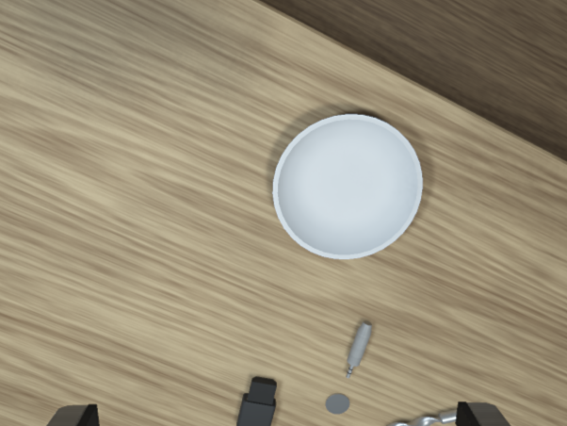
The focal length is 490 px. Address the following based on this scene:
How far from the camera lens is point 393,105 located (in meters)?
0.313

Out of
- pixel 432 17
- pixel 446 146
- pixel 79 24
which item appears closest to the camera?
pixel 79 24

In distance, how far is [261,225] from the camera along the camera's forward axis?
336mm

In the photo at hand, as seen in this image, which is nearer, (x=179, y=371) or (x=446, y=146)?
(x=446, y=146)

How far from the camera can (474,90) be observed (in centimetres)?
90.8

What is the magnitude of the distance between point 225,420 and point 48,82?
0.918ft

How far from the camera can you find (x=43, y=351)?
0.362 meters

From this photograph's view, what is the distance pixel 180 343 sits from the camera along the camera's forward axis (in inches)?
14.31

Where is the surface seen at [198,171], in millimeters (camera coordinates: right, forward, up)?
(-57, 323, 28)

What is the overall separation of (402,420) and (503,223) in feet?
0.581

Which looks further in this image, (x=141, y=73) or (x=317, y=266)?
(x=317, y=266)

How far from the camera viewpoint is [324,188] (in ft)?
1.065

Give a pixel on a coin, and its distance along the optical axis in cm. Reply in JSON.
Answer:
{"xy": [337, 403], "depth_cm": 38.2}

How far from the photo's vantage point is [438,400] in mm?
386

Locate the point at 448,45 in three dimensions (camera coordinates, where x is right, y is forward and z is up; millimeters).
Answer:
(298, 881, 302)

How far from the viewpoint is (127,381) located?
372 millimetres

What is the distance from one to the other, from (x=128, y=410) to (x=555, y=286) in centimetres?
33.7

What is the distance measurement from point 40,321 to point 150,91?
0.618 feet

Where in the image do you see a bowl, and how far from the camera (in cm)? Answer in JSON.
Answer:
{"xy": [348, 187], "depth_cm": 32.5}

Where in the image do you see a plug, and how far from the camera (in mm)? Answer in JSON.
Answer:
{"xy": [359, 346], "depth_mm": 357}
